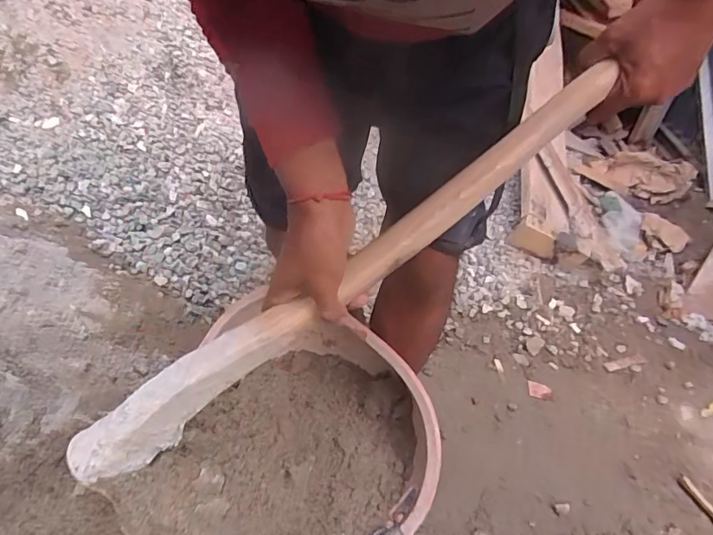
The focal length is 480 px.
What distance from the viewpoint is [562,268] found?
53.31 inches

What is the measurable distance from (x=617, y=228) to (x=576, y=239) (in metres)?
0.324

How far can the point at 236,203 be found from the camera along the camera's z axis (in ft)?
3.842

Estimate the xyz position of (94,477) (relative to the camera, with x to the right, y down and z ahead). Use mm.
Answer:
(-236, 189, 419)

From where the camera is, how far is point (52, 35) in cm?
119.0

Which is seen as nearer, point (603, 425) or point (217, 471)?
point (217, 471)

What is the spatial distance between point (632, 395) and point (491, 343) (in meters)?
0.346

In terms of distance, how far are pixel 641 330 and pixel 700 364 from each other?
0.515 feet

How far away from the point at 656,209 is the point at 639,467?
0.972 m

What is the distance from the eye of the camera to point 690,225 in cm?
164.7

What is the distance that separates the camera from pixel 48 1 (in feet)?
3.980

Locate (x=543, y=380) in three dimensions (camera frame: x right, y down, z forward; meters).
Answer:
(0.432, 0.264, 1.140)

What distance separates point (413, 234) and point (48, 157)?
1.001 m

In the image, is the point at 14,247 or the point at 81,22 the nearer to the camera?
the point at 14,247

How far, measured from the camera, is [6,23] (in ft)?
3.808

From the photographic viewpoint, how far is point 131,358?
0.843 meters

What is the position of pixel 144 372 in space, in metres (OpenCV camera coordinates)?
(-0.376, 0.187, 0.836)

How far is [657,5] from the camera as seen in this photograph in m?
0.456

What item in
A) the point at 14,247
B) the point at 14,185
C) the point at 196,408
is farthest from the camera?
the point at 14,185

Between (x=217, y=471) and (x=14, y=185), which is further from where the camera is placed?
(x=14, y=185)

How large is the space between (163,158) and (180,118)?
0.129 meters

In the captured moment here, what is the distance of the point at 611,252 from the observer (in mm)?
1337

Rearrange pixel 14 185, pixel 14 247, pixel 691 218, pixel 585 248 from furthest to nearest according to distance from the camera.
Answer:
pixel 691 218, pixel 585 248, pixel 14 185, pixel 14 247
